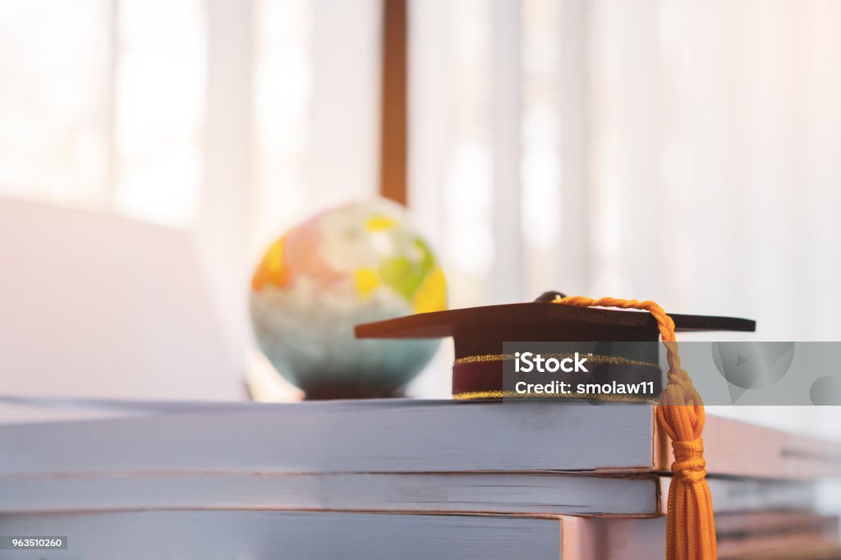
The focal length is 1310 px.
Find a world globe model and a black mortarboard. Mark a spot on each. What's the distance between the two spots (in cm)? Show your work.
World globe model: at (344, 298), depth ≈ 48.8 cm
Black mortarboard: at (534, 326), depth ≈ 35.1 cm
Offset in the image plane ≈ 5.9 cm
Depth offset = 48.8 - 35.1 = 13.7 cm
Straight-line distance = √(offset in the image plane² + depth offset²) = √(5.9² + 13.7²) = 14.9 cm
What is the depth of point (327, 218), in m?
0.505
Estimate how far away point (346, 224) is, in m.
0.501
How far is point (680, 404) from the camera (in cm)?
33.3
